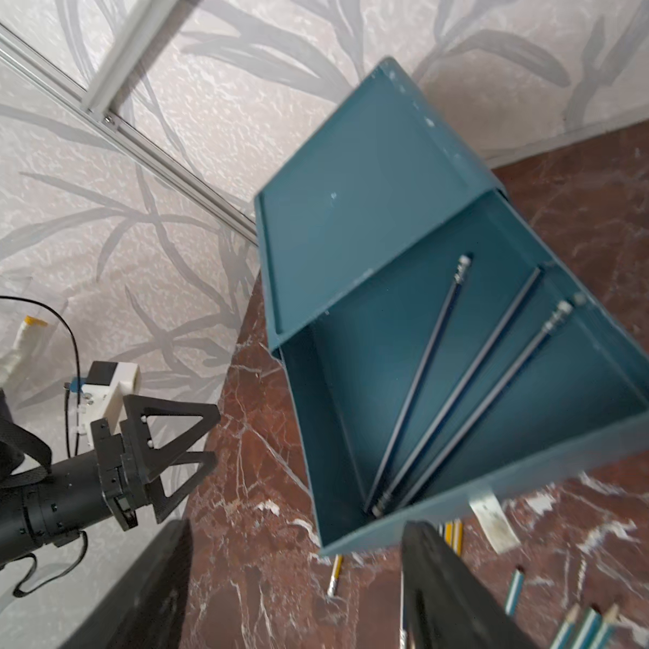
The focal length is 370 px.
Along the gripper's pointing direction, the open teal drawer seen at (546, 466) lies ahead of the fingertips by 5.9 cm.
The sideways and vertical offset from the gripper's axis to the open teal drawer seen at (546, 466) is 11.3 cm to the right and 3.9 cm down.
